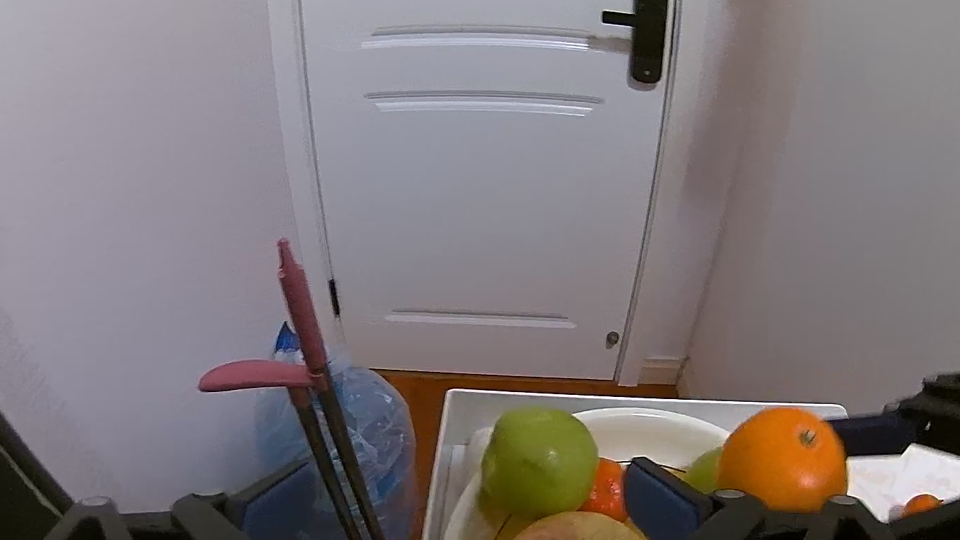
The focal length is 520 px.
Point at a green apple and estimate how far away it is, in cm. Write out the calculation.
Pixel: (539, 457)
Edges: (486, 449), (594, 476)
Apparent span = sqrt((594 - 486)^2 + (476 - 449)^2) = 111 px
True span ≈ 4.8 cm
Distance = focal length * true span / apparent span = 520 * 4.8 / 111 = 22.5 cm
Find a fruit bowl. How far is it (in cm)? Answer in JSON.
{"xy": [671, 438], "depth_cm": 28.0}
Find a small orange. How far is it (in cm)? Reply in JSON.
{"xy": [788, 457], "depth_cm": 15.9}
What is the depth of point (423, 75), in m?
0.96
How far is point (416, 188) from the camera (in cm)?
112.0
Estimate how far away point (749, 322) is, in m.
0.99
